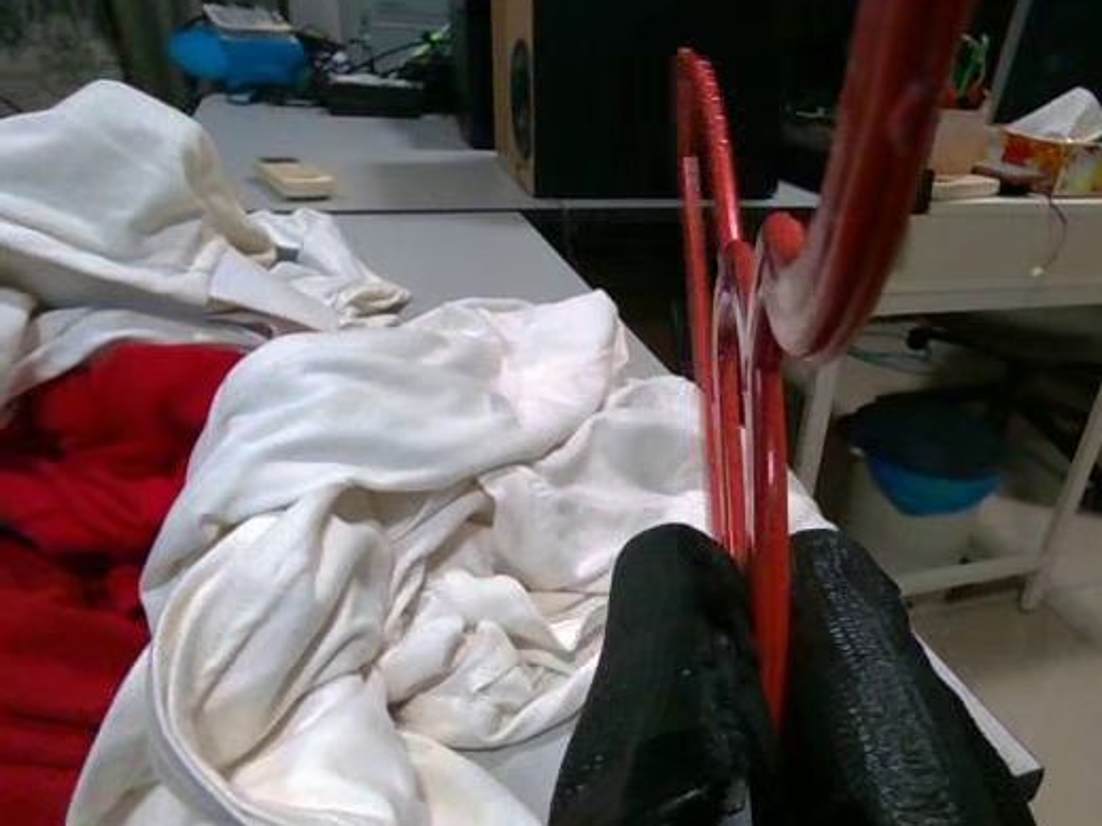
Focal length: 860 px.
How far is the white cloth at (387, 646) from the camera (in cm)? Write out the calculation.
Actual size ≈ 12.6 cm
Edge pixels: (157, 544), (558, 722)
Size in the image = sqrt((558 - 157)^2 + (722 - 544)^2) = 439 px
Distance = focal length * actual size / size in the image = 860 * 12.6 / 439 = 24.7 cm
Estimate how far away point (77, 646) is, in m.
0.253
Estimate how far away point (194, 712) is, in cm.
19.6
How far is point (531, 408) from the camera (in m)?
0.337
